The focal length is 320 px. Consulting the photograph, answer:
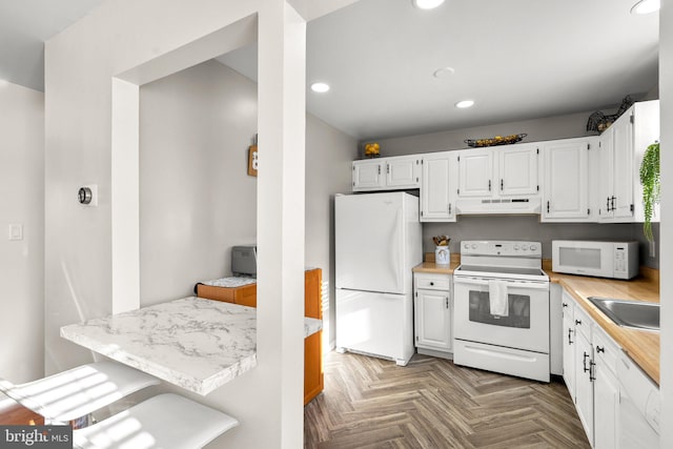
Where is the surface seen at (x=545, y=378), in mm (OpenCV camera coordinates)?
(1772, 1304, 2689)

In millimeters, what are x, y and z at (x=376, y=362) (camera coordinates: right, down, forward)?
(405, 1380, 3172)

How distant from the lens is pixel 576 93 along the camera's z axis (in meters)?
2.61

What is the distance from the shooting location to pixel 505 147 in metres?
3.13

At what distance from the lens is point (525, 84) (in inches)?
96.6

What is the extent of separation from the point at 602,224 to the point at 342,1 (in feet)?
10.7

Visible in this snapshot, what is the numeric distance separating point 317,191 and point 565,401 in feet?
8.85

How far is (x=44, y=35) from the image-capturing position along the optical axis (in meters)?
1.71

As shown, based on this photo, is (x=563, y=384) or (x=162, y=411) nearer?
(x=162, y=411)

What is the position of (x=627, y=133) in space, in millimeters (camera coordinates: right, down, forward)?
(1940, -610, 2113)

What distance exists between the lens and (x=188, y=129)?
199 cm

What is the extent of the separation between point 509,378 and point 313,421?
1.80 m

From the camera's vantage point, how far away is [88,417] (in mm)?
1598

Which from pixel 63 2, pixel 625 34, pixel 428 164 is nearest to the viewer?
pixel 63 2

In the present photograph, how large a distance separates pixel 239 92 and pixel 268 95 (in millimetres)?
1477

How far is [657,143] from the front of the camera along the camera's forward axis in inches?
74.6

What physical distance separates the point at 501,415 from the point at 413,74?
2533mm

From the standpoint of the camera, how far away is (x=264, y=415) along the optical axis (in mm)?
1084

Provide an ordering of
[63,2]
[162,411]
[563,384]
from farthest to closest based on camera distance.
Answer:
[563,384]
[63,2]
[162,411]

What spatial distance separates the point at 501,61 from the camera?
2094mm

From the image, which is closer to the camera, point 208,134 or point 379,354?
point 208,134

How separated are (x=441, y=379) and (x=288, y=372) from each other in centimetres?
225

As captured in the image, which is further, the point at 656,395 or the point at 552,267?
the point at 552,267
